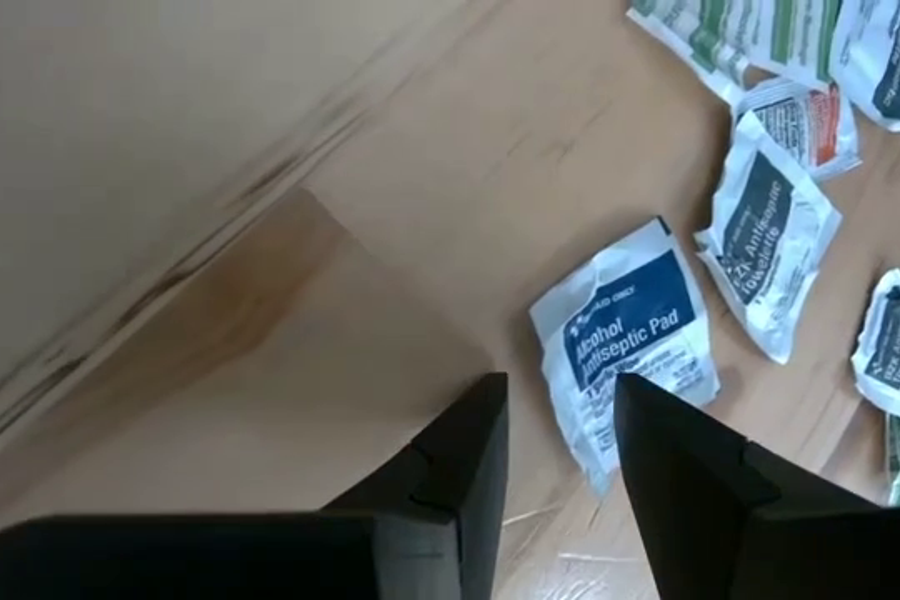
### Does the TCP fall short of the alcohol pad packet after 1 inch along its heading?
No

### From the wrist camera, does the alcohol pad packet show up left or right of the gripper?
Right

